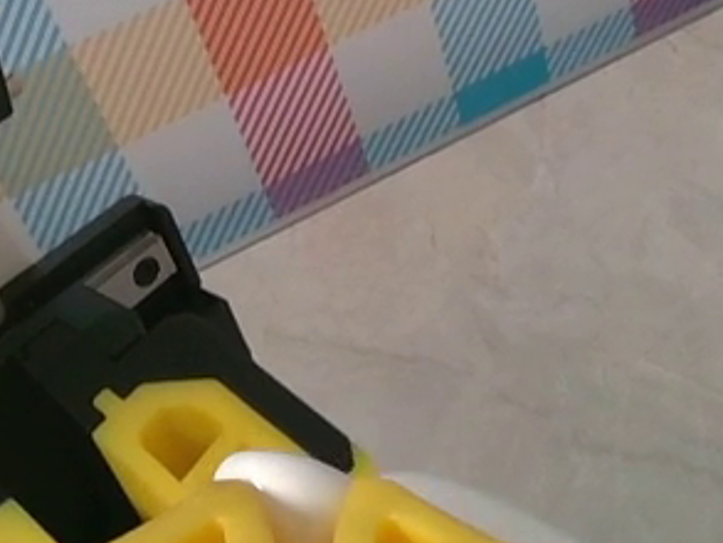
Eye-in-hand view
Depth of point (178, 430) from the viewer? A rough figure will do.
Around 14 centimeters
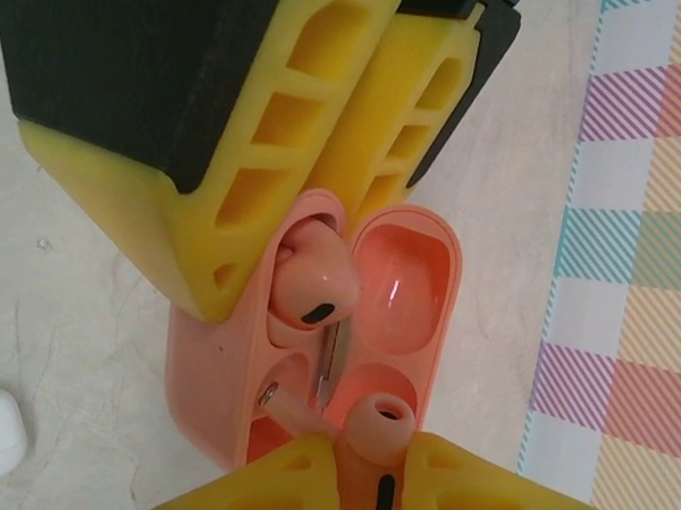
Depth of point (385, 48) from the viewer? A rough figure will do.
Around 9 centimeters
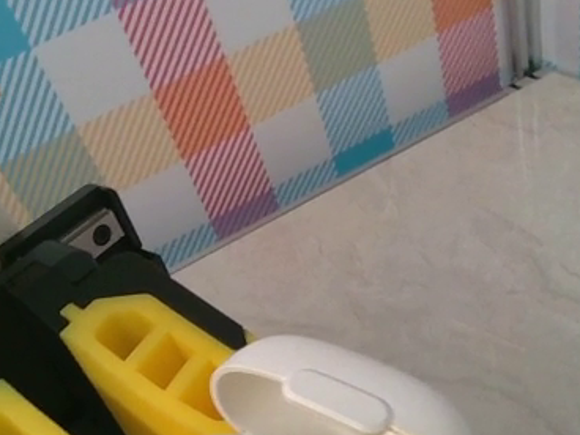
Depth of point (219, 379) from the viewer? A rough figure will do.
Around 10 centimeters
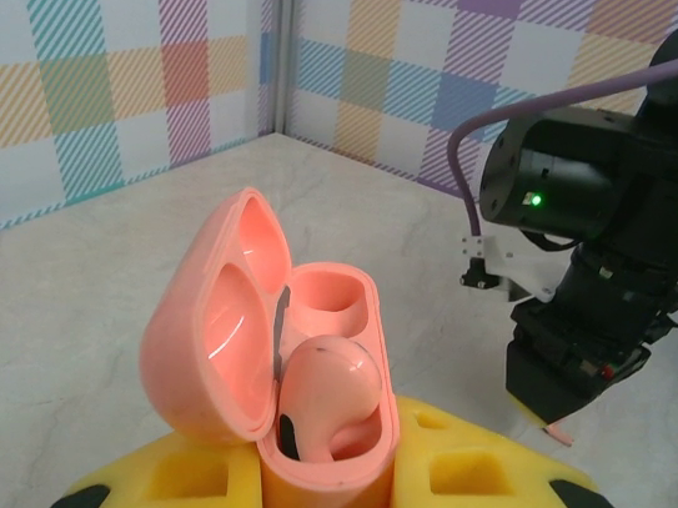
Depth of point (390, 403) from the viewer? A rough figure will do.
Around 8 centimeters
